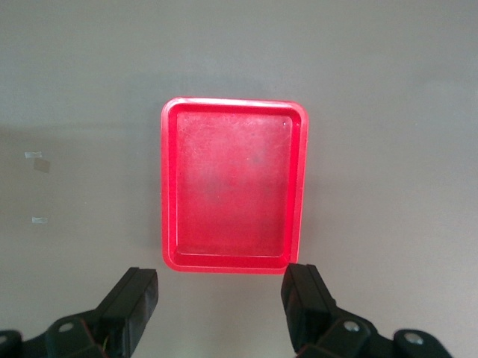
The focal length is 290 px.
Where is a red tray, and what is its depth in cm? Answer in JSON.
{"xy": [233, 153], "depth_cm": 55.6}
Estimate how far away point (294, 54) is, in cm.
52.6
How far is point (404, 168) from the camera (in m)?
0.565
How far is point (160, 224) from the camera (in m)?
0.581
